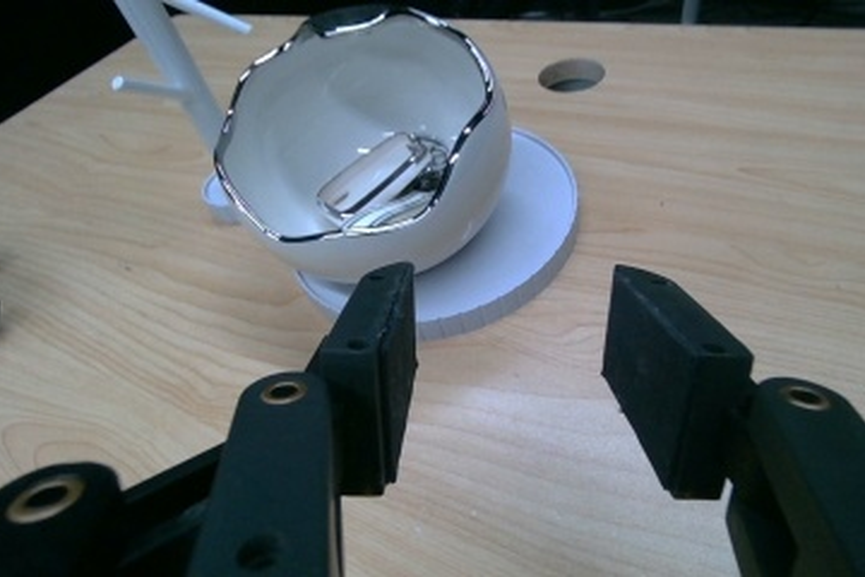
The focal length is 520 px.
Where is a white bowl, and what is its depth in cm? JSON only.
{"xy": [366, 121], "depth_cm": 30.0}
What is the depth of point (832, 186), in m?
0.276
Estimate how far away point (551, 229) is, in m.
0.271
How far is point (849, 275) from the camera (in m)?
0.239
